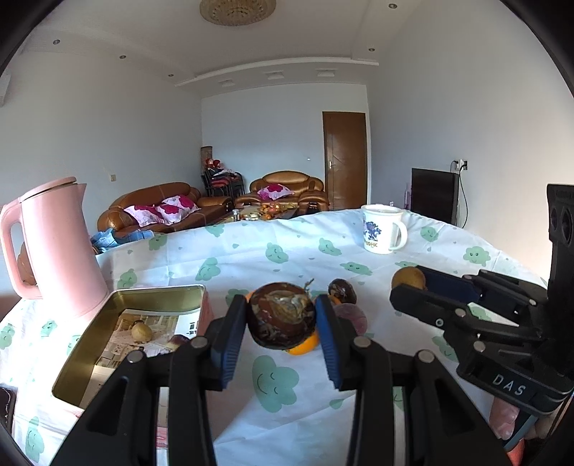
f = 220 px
Distance between the surface at x=169, y=181 and the surface at x=343, y=349 please
(Unit: metres) Answer in JSON.
=> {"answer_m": 3.96}
Find the depth of the surface at x=454, y=294. (Unit: metres) Answer in JSON.
=> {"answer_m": 0.12}
Which is farther from the spot the photo was taken from, the surface at x=389, y=315 or the surface at x=343, y=349? Answer in JSON.
=> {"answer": "surface at x=389, y=315"}
